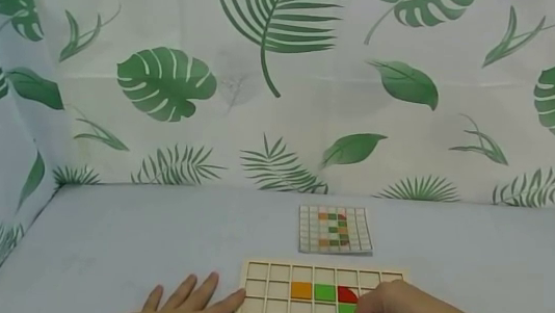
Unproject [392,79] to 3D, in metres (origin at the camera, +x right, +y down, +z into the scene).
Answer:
(0.159, -0.117, 0.689)

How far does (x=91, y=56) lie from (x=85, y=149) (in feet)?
0.638

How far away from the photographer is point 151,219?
80.2 centimetres

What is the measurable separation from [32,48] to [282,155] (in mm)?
414

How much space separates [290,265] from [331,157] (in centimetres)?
19.8

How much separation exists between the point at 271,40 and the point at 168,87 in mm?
169

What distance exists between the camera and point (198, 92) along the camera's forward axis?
0.731 m

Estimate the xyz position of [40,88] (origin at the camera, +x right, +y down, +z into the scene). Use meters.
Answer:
(-0.325, -0.101, 0.668)

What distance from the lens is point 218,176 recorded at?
0.864m

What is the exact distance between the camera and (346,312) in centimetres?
65.8

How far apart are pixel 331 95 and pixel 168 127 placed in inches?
10.38

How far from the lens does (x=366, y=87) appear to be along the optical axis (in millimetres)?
705

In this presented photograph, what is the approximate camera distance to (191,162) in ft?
2.752

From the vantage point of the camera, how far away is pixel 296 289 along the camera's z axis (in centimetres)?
68.3

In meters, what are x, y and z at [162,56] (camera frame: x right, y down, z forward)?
(-0.165, -0.158, 0.697)

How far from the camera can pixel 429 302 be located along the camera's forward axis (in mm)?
543

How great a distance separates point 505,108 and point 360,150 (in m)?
0.216

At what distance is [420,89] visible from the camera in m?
0.696
